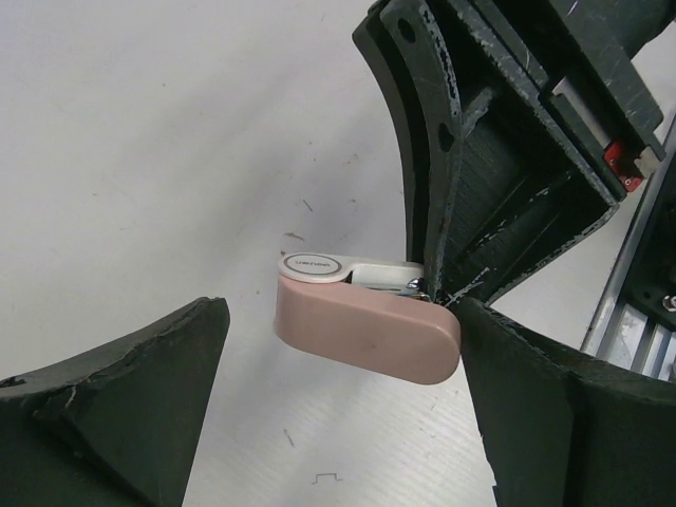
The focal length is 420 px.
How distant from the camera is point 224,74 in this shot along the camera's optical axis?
0.359 metres

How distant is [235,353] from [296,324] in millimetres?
163

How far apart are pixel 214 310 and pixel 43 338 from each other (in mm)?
201

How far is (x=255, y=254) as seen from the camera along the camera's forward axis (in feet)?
1.014

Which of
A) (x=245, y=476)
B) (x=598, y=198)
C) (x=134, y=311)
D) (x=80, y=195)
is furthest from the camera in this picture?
(x=80, y=195)

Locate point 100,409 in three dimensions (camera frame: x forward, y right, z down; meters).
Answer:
(0.077, -0.045, 0.029)

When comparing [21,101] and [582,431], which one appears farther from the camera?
[21,101]

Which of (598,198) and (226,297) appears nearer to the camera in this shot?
(598,198)

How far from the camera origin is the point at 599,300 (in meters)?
0.340

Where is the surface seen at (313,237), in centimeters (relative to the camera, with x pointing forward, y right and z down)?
(32.0, -2.0, -1.6)

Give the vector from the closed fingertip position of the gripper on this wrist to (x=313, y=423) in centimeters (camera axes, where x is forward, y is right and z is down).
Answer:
(12.6, -1.7, 9.2)

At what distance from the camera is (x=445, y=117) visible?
0.126 m

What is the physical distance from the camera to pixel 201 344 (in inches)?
5.05

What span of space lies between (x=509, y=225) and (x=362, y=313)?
64 mm

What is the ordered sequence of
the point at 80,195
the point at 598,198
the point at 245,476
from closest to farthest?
1. the point at 598,198
2. the point at 245,476
3. the point at 80,195

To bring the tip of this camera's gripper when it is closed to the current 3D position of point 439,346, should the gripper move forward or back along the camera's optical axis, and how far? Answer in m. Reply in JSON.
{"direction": "back", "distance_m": 0.026}

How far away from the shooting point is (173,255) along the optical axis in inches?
11.79

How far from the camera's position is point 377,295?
5.32 inches

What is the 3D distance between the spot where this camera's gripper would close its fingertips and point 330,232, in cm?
17.9

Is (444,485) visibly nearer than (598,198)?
No

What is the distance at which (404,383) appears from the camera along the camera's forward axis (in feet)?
0.963

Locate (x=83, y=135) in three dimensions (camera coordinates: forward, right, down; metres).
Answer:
(0.320, -0.199, -0.095)

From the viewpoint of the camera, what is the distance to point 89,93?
333mm

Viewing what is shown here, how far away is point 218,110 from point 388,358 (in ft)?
0.955

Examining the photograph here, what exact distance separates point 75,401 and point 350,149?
12.22 inches

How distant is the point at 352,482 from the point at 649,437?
0.247 meters

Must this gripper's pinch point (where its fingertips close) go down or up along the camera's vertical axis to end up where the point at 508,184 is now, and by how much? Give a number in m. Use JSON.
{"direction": "up", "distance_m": 0.044}
